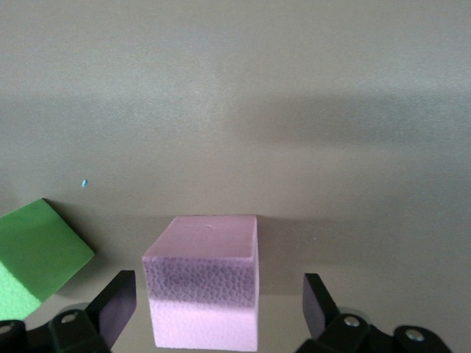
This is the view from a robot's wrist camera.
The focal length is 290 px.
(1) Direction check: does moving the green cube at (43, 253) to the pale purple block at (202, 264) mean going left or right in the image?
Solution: right
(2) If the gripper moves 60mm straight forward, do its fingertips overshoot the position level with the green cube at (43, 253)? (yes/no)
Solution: yes
